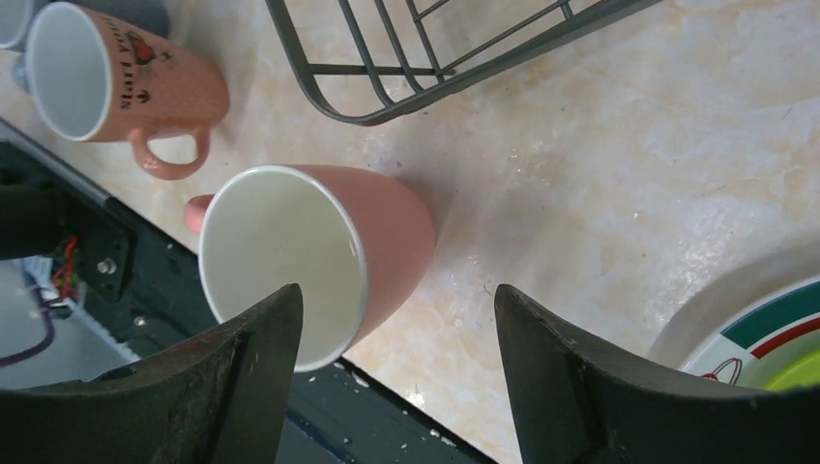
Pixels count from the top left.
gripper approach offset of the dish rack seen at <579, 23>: 2.2in
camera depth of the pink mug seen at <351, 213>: 5.7in
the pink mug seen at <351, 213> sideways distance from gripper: 0.6in left
